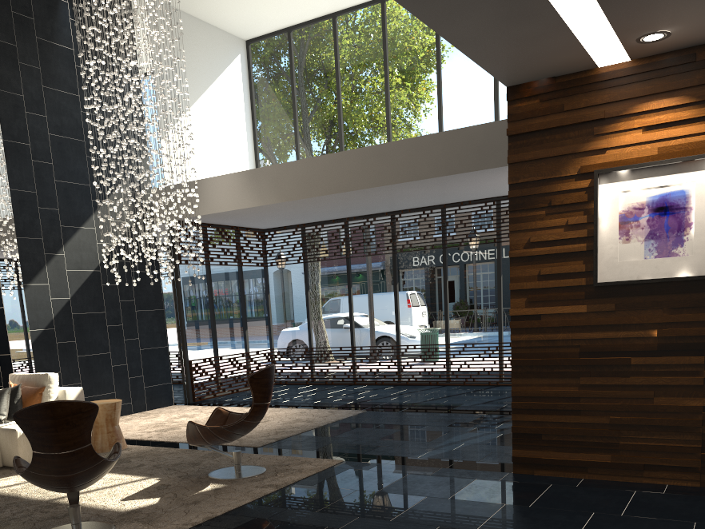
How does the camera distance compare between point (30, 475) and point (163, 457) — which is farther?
point (163, 457)

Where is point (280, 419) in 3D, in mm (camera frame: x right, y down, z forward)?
(-902, 1903, 8412)

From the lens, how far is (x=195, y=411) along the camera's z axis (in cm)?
958

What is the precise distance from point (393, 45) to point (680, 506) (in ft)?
29.7

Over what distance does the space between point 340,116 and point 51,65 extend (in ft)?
14.7

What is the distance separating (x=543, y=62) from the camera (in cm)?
486

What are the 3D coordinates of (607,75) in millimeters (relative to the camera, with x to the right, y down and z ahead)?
(1659, -1186, 4977)

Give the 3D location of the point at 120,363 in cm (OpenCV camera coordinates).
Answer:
(-329, 137, 968)

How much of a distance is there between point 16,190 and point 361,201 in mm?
4483

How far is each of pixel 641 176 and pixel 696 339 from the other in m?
1.13

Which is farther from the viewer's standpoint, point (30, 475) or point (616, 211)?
point (616, 211)

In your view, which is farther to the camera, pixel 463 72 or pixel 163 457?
pixel 463 72

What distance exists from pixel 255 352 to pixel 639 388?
8344mm

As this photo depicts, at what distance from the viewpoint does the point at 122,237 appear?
29.8 feet

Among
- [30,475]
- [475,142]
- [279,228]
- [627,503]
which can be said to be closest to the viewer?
[30,475]

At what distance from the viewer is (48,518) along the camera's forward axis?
15.0 ft

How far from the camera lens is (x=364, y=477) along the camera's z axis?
208 inches

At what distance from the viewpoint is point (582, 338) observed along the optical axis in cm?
496

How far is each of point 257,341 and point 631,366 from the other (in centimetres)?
852

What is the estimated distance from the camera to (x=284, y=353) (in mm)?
12589

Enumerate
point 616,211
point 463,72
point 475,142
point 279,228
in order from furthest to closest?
point 279,228, point 463,72, point 475,142, point 616,211

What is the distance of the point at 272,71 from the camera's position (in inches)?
505

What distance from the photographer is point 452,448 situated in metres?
6.19
